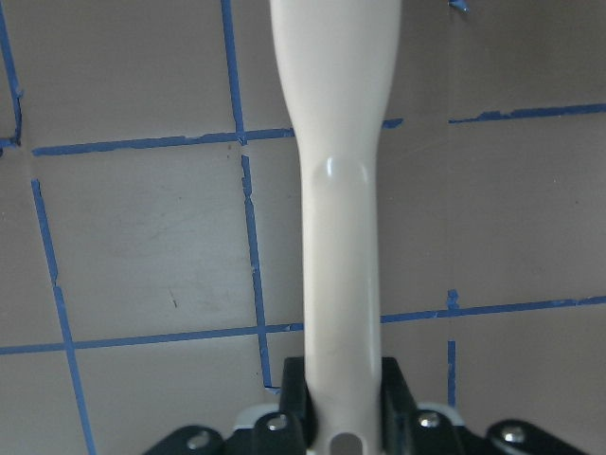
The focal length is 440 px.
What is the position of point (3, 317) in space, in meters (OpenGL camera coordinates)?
(-0.370, -0.108, -0.535)

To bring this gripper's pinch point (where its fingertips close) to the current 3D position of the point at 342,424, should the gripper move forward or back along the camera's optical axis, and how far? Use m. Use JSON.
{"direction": "back", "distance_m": 0.035}

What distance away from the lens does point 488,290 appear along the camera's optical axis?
1.801 ft

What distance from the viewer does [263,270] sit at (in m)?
0.534

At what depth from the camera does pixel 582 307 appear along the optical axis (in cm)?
55.9

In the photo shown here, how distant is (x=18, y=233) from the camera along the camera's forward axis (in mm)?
513

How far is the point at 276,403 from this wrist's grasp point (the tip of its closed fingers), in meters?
0.452

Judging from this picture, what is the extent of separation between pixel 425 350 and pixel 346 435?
0.472m

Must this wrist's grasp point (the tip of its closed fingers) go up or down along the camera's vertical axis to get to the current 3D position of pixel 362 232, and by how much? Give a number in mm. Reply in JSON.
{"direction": "up", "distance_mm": 56}

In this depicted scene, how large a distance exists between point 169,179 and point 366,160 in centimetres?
41.4

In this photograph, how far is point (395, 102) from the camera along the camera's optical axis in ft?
1.622

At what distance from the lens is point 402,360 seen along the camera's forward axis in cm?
56.7

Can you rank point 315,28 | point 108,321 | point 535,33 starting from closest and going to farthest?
point 315,28 < point 535,33 < point 108,321

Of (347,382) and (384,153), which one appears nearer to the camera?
(347,382)

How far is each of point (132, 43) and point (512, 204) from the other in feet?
1.538

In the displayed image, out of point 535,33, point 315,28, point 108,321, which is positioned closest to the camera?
point 315,28

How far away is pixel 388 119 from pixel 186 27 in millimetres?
242

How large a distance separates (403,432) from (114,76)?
1.590ft

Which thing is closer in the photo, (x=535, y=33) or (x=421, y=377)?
(x=535, y=33)

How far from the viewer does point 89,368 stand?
21.84 inches

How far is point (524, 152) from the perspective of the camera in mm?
511

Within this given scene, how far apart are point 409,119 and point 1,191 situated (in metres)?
0.474

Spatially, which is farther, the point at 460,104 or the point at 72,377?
the point at 72,377

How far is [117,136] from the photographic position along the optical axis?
0.492 m

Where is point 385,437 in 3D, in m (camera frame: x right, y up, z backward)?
(0.025, -0.066, -0.138)

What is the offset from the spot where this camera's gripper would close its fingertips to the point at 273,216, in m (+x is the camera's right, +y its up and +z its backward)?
(-0.051, 0.072, -0.359)

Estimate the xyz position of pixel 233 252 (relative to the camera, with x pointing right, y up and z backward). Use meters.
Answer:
(-0.087, -0.028, -0.527)
